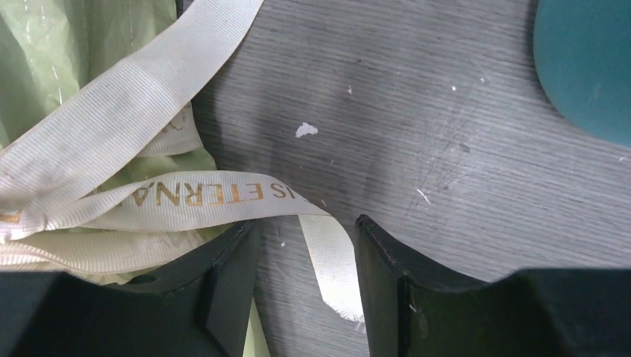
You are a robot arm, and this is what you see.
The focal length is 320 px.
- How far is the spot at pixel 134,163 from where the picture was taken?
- about 121 mm
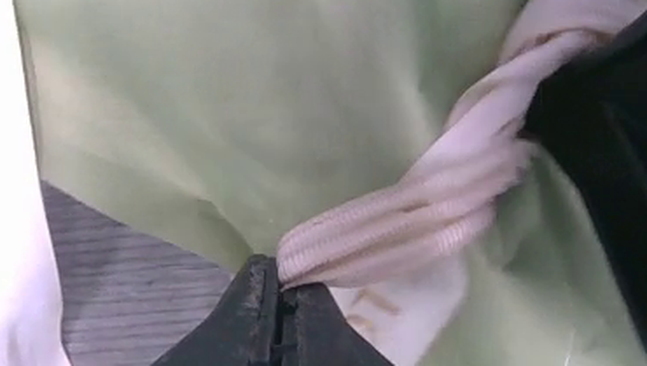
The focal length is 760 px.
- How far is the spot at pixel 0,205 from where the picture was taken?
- about 194 mm
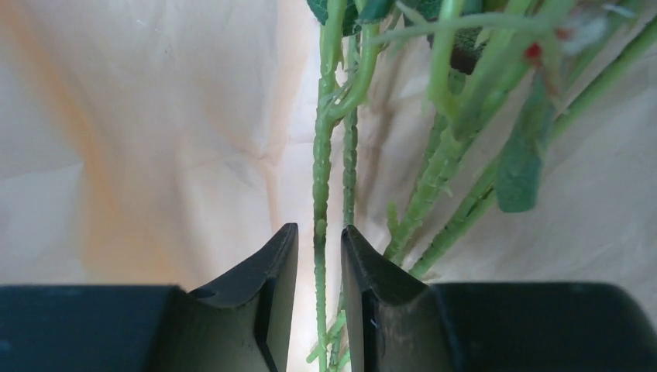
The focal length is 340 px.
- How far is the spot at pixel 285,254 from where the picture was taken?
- about 105 mm
